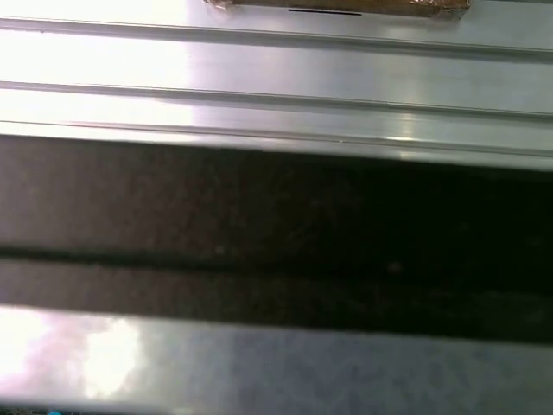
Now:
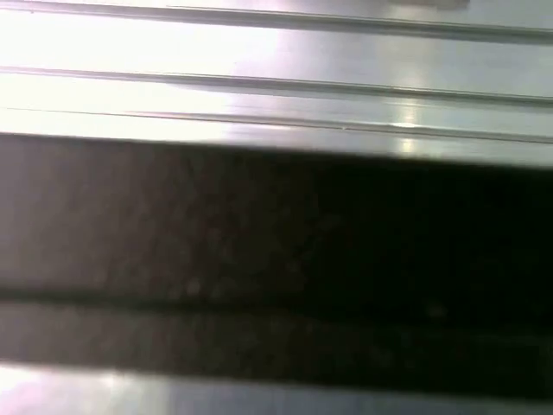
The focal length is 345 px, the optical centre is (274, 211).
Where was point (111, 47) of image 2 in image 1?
[115, 65]
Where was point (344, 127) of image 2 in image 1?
[341, 140]
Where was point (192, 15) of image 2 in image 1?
[193, 34]
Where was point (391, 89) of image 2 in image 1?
[387, 104]
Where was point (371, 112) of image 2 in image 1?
[367, 127]
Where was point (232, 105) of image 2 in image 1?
[232, 120]
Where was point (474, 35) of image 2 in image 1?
[466, 54]
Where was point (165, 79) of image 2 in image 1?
[166, 94]
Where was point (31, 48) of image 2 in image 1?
[37, 65]
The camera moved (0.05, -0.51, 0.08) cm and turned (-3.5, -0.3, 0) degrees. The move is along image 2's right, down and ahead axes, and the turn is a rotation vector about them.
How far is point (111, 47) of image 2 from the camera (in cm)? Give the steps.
Match in image 1: (115, 65)
Lens distortion: small
With the camera's turn undone = (115, 65) rotated by (3.5, 0.3, 0) degrees = (113, 40)
Parallax in y = 40 - 47 = -7 px, too small to triangulate
Estimated depth ≈ 19.7 cm
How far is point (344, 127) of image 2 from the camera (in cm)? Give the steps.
Match in image 1: (341, 140)
Lens distortion: small
With the camera's turn undone = (341, 140) rotated by (3.5, 0.3, 0) degrees = (344, 118)
Parallax in y = 118 - 127 = -9 px, too small to triangulate
Estimated depth ≈ 19.8 cm
